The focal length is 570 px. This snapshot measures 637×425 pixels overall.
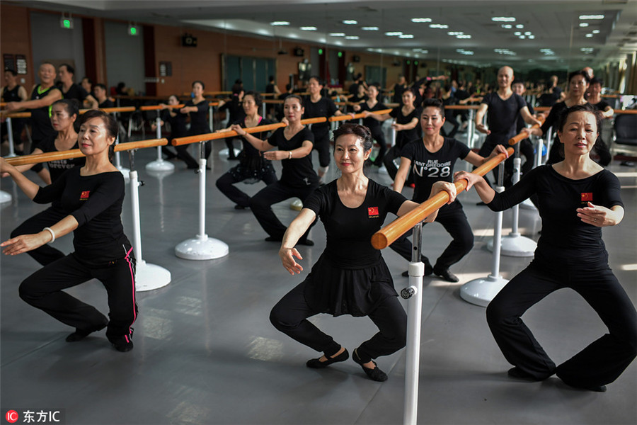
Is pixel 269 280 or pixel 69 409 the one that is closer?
pixel 69 409

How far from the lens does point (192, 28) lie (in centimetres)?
1608

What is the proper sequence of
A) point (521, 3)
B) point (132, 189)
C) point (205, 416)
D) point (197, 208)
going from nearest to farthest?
point (205, 416), point (132, 189), point (197, 208), point (521, 3)

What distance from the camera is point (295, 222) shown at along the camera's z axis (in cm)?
239

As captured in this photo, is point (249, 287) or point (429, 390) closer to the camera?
point (429, 390)

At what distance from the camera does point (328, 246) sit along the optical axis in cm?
271

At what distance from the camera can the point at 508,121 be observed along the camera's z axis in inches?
230

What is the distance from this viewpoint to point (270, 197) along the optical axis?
17.0ft

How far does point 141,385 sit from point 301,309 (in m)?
0.86

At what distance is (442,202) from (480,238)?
3474 mm

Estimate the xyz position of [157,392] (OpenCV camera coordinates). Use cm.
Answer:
(-76, 85, 266)

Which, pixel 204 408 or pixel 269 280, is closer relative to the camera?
pixel 204 408

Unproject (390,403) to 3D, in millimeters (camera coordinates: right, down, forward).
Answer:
(328, 872, 2584)

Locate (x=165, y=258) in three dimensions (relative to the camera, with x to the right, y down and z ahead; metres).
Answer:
(-1.29, 0.38, 4.75)

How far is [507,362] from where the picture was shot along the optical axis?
3.01 m

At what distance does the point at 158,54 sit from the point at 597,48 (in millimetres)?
11460

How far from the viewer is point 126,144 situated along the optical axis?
12.5 ft

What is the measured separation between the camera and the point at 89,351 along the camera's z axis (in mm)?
3084

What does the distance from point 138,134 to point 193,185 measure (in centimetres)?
767

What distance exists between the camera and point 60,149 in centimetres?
419

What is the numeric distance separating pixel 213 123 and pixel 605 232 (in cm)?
1145

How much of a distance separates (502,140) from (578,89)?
1003 millimetres

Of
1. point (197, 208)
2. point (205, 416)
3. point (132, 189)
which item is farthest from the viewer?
point (197, 208)
